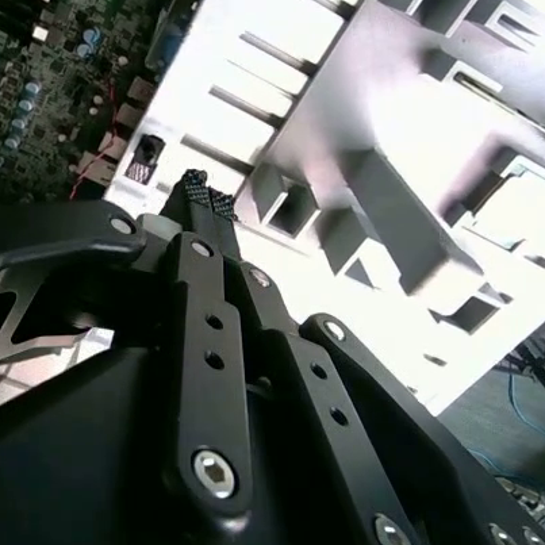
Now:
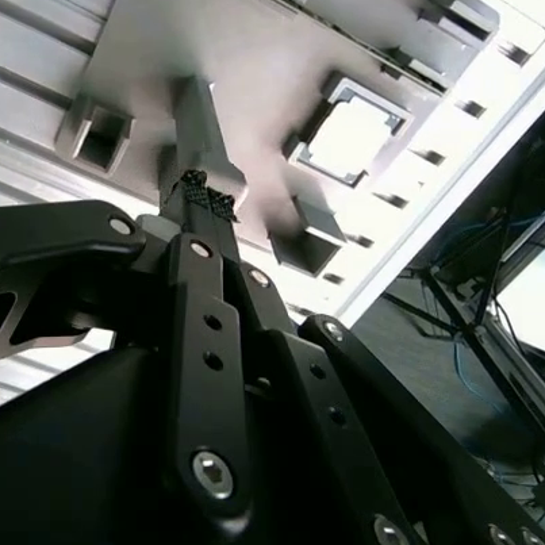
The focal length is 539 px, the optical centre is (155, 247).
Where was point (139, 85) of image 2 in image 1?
[320, 156]
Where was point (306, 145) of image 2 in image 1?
[472, 214]
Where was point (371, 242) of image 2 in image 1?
[510, 299]
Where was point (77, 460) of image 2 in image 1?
on the gripper
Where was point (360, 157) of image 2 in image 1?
[522, 225]
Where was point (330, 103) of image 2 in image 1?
[501, 177]
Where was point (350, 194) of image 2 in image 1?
[505, 256]
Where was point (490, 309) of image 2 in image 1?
out of view
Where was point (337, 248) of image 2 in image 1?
[495, 309]
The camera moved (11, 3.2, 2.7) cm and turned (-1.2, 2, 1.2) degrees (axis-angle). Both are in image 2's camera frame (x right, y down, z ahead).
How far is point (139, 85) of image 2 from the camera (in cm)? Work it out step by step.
Match in image 1: (320, 156)
Lens distortion: small
With the camera's turn undone = (320, 156) rotated by (1.2, -2, -1.2) degrees = (298, 142)
Disparity in x = 298 - 139 = 159 px
Pixels from centre = 298 - 155 = 143 px
Depth = (focal length * move right - pixels from centre * move ahead) / disparity = (539 * 11 - 143 * 2.7) / 159 = (5929 - 386.1) / 159 = 5542.9 / 159 = 34.9 cm
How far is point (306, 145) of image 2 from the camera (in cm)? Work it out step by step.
Match in image 1: (472, 214)
Lens distortion: small
With the camera's turn undone = (472, 214) rotated by (1.2, -2, -1.2) degrees = (447, 197)
Disparity in x = 447 - 306 = 141 px
Pixels from centre = 447 - 155 = 292 px
Depth = (focal length * move right - pixels from centre * move ahead) / disparity = (539 * 11 - 292 * 2.7) / 141 = (5929 - 788.4) / 141 = 5140.6 / 141 = 36.5 cm
